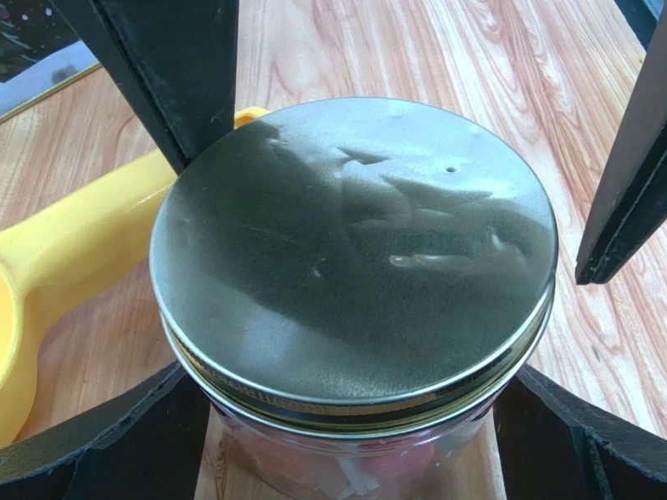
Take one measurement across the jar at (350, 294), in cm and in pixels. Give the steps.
Real size ≈ 7.7 cm
Edge pixels: (207, 393), (532, 171)
Size in the image = √((532 − 207)² + (393 − 171)²) = 394 px
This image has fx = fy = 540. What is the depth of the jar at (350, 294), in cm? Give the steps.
Distance from the camera = focal length × real size / size in the image = 540 × 7.7 / 394 = 10.6 cm
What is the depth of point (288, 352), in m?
0.090
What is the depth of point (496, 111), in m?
0.240
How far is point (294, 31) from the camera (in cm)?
27.1
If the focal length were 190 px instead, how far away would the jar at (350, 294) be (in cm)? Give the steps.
Distance from the camera = focal length × real size / size in the image = 190 × 7.7 / 394 = 3.7 cm
